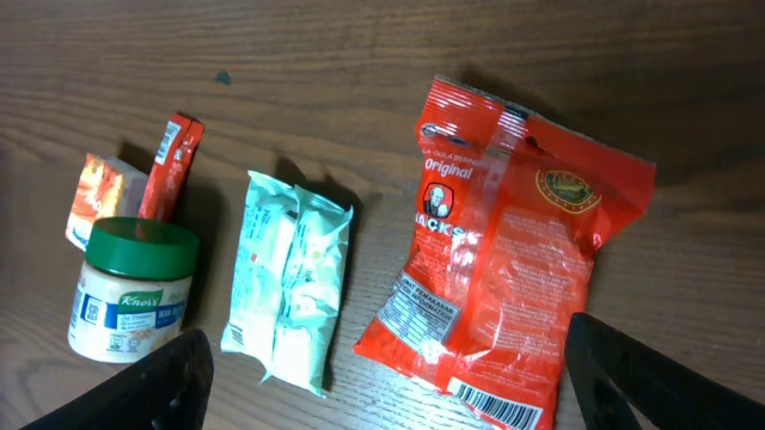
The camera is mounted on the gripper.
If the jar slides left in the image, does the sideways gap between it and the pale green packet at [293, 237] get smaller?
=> no
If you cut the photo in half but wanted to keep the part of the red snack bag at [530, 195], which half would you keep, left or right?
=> right
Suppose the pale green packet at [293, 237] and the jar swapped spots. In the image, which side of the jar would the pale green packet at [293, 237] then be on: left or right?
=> left
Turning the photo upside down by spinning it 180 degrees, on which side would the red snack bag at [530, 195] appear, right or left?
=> left
